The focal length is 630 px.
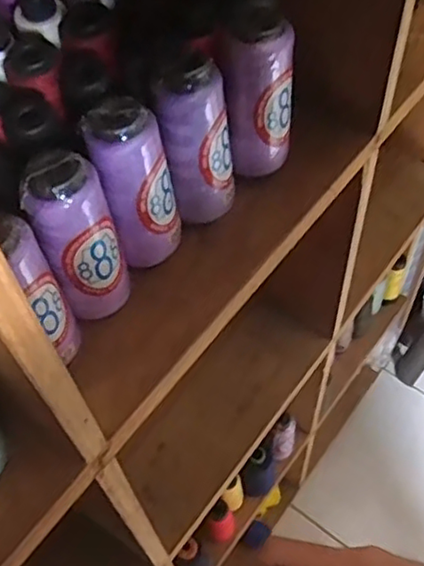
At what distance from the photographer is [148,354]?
1.315 ft

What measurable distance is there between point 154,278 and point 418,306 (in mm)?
1204

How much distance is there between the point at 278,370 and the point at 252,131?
367mm

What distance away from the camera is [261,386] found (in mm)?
734

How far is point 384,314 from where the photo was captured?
1122 mm

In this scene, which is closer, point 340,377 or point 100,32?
point 100,32

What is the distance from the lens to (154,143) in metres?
0.382

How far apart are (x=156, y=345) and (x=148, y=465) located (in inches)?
11.61

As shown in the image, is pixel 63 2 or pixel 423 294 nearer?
pixel 63 2

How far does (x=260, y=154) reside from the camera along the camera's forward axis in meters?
0.465

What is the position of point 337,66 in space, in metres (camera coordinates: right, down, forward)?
(0.095, -0.163, 0.495)

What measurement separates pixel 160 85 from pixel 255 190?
0.124 meters

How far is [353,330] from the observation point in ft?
3.531

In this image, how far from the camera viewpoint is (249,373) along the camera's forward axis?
0.737 meters

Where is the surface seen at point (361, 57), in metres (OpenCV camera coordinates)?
(0.110, -0.165, 0.483)

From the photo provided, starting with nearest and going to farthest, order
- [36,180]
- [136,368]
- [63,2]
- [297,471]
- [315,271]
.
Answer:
[36,180], [136,368], [63,2], [315,271], [297,471]

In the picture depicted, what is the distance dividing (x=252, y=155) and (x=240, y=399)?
34.0 cm

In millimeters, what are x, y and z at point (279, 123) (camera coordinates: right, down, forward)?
(46, -109, 446)

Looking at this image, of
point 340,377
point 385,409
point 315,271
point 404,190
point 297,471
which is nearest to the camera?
point 315,271

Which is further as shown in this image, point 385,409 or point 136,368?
point 385,409

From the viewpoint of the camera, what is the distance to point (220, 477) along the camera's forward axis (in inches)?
26.37

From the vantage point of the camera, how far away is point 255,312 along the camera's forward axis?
2.509 ft

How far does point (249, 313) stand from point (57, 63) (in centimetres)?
41.0
